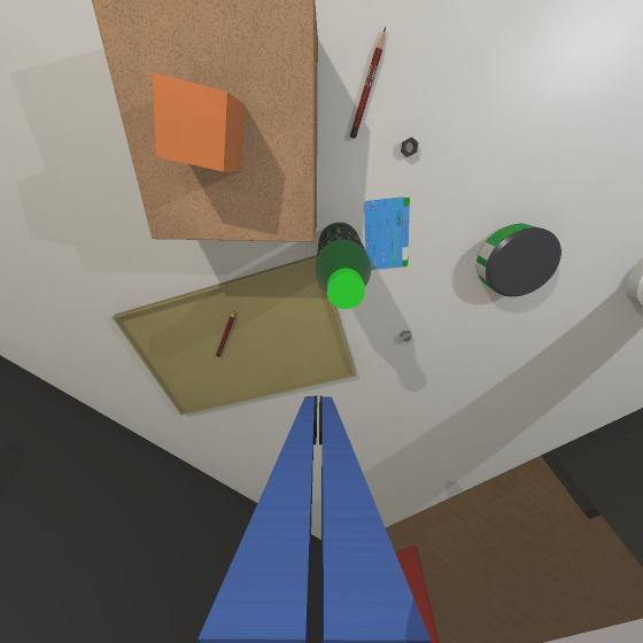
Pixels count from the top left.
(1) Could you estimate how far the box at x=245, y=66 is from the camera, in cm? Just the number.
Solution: 22.6
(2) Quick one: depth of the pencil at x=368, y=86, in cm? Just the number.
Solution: 29.4
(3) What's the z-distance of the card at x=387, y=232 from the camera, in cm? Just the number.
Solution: 36.6
